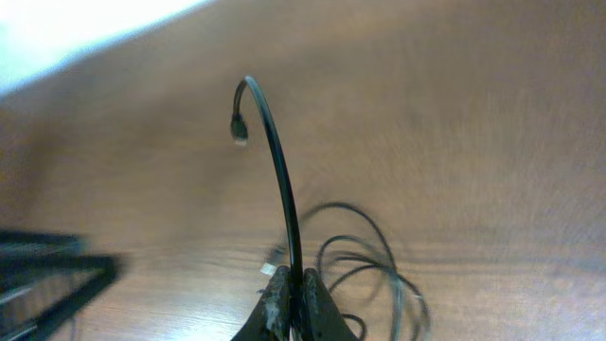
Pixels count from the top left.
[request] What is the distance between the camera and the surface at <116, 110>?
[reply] I'd say 547 mm.
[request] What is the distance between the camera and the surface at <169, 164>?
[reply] I'd say 470 mm.
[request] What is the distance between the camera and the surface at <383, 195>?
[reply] I'd say 322 mm.
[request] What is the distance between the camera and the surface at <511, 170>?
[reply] I'd say 275 mm.
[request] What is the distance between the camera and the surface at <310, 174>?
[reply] I'd say 363 mm.
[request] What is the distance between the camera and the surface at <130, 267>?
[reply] I'd say 482 mm.
